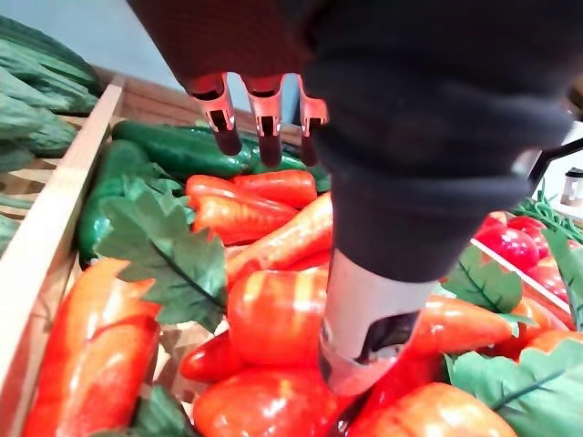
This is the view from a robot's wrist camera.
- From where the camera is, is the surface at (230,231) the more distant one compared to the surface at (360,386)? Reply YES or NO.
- YES
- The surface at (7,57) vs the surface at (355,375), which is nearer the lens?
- The surface at (355,375)
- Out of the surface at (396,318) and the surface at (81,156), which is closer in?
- The surface at (396,318)
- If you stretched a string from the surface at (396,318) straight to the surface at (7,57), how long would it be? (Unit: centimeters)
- About 39.3 cm
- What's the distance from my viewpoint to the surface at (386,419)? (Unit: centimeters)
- About 10.9 cm
